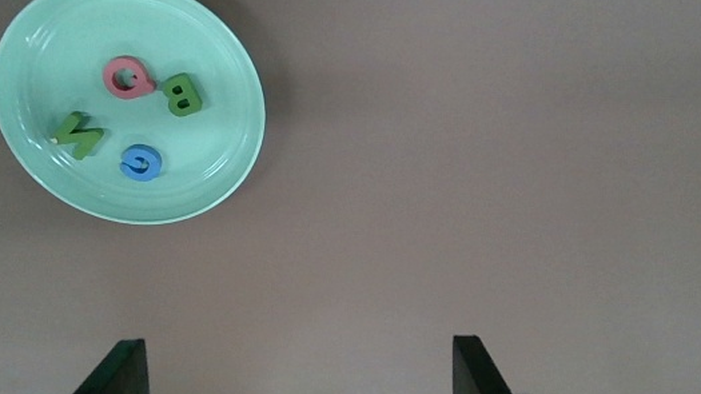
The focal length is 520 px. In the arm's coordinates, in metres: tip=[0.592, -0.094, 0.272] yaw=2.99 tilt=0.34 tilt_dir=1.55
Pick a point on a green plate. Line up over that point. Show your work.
Green plate: at (88, 22)
Going straight down, the gripper lands at: (299, 82)
Gap right in the image: about -0.153 m
Gap up in the image: about 0.053 m
Image right, in the arm's axes = (cos(yaw), sin(yaw)) = (cos(2.99), sin(2.99)) = (-0.989, 0.151)
Image up, in the arm's axes = (-sin(yaw), cos(yaw)) = (-0.151, -0.989)
Move = gap right * image right + gap up * image up = -0.153 * (-0.989, 0.151) + 0.053 * (-0.151, -0.989) = (0.143, -0.076) m
Target = tip + move = (0.592, -0.094) + (0.143, -0.076) = (0.735, -0.170) m
Length of the move = sqrt(0.143^2 + (-0.076)^2) = 0.162 m
Lined up before moving (within 0.02 m)? 0.162 >= 0.02, so no
